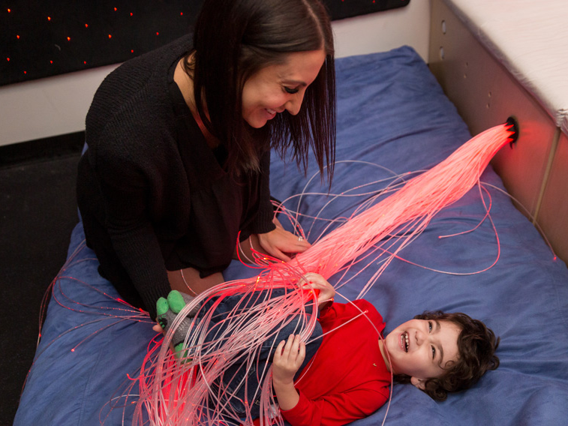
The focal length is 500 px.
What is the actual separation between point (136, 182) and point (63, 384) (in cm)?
71

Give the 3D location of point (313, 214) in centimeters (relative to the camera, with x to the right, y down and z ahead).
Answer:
(11, 1, 193)

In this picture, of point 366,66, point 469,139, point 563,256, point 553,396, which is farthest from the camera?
point 366,66

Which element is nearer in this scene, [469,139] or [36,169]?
[469,139]

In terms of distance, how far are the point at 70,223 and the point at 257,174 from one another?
1.45m

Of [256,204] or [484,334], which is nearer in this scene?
[484,334]

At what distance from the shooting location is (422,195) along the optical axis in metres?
1.84

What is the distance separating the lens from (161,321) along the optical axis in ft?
4.24

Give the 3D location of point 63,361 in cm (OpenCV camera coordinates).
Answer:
(-67, 45, 153)

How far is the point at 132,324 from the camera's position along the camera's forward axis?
63.3 inches

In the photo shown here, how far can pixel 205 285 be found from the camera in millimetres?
1623

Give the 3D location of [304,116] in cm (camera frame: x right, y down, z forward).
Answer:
(5, -24, 127)

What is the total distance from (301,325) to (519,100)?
3.75 ft

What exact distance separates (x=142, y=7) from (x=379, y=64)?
122 cm

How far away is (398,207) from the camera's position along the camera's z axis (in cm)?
182

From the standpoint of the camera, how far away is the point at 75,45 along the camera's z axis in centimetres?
252

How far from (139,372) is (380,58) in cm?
196

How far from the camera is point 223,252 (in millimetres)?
1574

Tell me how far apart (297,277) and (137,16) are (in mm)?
1730

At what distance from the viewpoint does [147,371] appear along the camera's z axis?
1438 mm

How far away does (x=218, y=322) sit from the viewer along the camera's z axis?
135 cm

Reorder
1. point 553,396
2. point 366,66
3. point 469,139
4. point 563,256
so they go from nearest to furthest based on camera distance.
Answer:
point 553,396
point 563,256
point 469,139
point 366,66
